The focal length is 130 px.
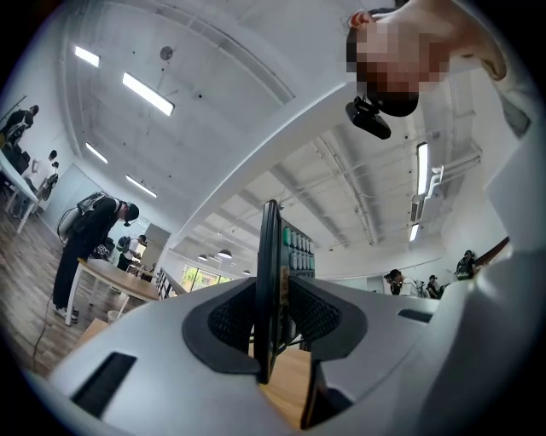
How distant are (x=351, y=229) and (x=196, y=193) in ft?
19.593

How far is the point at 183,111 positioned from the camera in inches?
78.16

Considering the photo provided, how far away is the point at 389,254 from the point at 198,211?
693.5 centimetres

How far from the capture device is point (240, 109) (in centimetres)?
195.5

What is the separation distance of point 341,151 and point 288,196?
1.908 metres

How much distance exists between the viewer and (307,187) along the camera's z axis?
10.647 feet

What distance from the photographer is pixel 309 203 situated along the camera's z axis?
3.748 m

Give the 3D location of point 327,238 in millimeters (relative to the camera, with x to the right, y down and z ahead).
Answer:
(2479, 1054, 5543)

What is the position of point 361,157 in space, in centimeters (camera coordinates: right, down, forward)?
(176.2, -114.7, 214.4)

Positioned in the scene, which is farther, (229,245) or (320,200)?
(229,245)

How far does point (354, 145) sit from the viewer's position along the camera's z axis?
1.989 meters

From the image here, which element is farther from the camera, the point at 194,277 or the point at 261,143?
the point at 194,277

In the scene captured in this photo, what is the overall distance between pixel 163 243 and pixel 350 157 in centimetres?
655.8

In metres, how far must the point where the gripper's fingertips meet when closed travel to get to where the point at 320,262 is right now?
7.072

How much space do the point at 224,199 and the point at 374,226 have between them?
4.846 meters

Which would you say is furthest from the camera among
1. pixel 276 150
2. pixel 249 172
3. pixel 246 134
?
pixel 246 134

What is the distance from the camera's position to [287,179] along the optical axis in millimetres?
3155

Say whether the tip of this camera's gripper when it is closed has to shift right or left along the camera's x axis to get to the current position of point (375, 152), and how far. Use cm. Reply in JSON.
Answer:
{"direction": "right", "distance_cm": 198.2}

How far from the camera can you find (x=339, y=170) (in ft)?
7.659

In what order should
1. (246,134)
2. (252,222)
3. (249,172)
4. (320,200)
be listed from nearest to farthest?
(249,172) → (246,134) → (320,200) → (252,222)

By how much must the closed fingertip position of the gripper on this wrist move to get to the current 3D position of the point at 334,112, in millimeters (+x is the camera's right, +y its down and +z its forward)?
(417, -754, 581)

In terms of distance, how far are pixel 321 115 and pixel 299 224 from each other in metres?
4.386

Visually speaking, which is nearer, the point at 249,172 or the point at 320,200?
the point at 249,172

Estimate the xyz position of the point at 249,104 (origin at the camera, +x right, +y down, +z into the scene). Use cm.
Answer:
(-40.3, -198.4, 186.0)

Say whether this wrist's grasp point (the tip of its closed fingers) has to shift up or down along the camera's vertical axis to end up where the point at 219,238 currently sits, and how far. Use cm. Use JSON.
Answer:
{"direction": "down", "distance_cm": 113.8}

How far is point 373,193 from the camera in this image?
276.9cm

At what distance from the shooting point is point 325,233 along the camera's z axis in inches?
204.32
